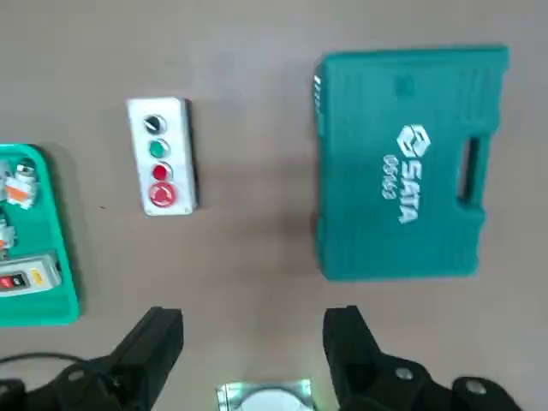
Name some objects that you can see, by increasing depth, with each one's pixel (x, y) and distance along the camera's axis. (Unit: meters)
- teal plastic tool case: [404, 137]; 0.468 m
- clear white plastic device: [38, 273]; 0.559 m
- green plastic tray: [38, 229]; 0.582 m

